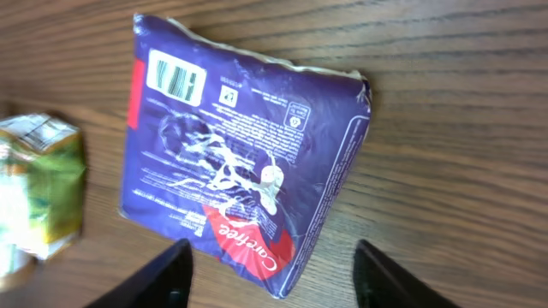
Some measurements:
gripper has to go right for the purple packet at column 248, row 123?
(A) Yes
(B) No
(B) No
how far r the fingers from the barcode at column 175, row 77
(A) 2.4 cm
(B) 6.0 cm
(C) 9.6 cm
(D) 3.8 cm
(C) 9.6 cm
Give me the range from the camera to the purple packet.
(A) 6.4 cm
(B) 55.5 cm
(C) 27.0 cm
(D) 13.1 cm
(D) 13.1 cm
